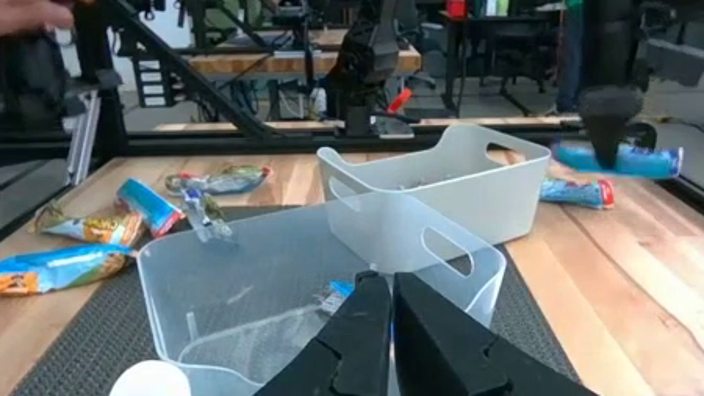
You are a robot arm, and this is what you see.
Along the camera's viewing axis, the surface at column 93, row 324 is 0.376 m out.
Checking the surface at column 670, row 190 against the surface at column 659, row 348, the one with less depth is the surface at column 659, row 348.
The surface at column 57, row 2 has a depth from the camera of 0.390 m.
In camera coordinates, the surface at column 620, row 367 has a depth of 0.327 m.
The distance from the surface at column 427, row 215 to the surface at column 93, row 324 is 0.261 m.
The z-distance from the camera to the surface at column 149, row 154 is 0.761 m.
